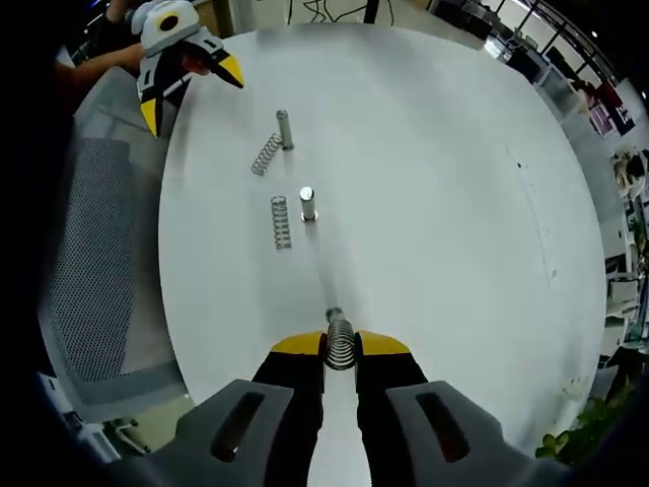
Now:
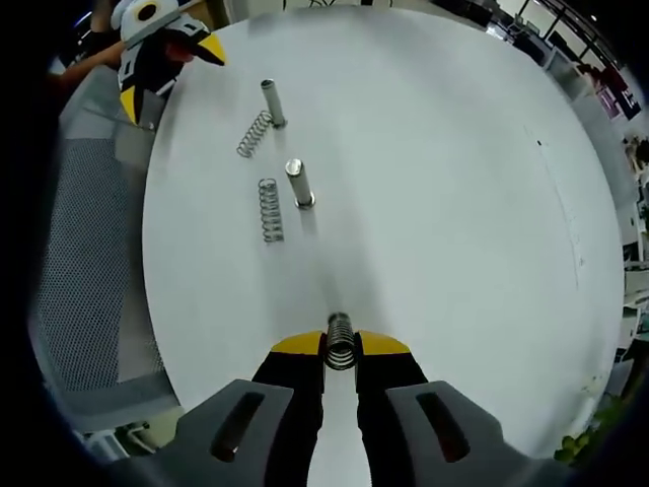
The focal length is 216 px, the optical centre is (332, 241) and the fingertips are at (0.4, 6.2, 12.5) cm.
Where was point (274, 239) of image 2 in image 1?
[284, 247]
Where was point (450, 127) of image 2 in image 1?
[436, 151]
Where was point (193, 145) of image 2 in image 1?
[208, 158]
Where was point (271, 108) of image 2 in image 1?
[282, 133]
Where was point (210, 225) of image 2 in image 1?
[226, 233]
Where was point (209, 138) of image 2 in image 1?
[223, 153]
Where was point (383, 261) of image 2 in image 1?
[373, 270]
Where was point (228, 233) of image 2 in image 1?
[243, 241]
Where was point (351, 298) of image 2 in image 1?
[347, 303]
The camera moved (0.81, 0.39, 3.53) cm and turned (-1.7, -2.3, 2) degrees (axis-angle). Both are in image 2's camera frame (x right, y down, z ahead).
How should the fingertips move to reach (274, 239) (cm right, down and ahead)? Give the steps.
In image 1: (284, 247)
Lens distortion: small
Without the rotation = (284, 247) rotated by (1.7, 2.3, -2) degrees = (293, 242)
Shift in x = 293 - 274 = 19 px
Pixels from centre = 293 - 332 = -39 px
Depth = (focal length * move right - pixels from centre * move ahead) / shift = (216 * 0.81 - (-39) * 3.53) / 19 = (174.96 - (-137.67)) / 19 = 312.63 / 19 = 16.5 cm
Right of the camera = (x - centre x) * depth / focal length = (274 - 332) * 16.5 / 216 = -4.4 cm
Down from the camera = (y - centre y) * depth / focal length = (239 - 241) * 16.5 / 216 = -0.2 cm
Offset = (right, down, depth) - fingertips = (-4.4, -0.2, 16.5) - (0.4, 6.2, 12.5) = (-4.8, -6.4, 4.0) cm
Between the fingers? no
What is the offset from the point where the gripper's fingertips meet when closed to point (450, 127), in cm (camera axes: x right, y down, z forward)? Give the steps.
In image 1: (436, 151)
Lens distortion: too large to triangulate
Estimated depth: about 19.4 cm
Right of the camera: about 13.5 cm
Down from the camera: about -13.0 cm
Offset = (right, down, depth) - fingertips = (13.5, -13.0, 19.4) - (0.4, 6.2, 12.5) = (13.1, -19.2, 6.9) cm
Between the fingers? no
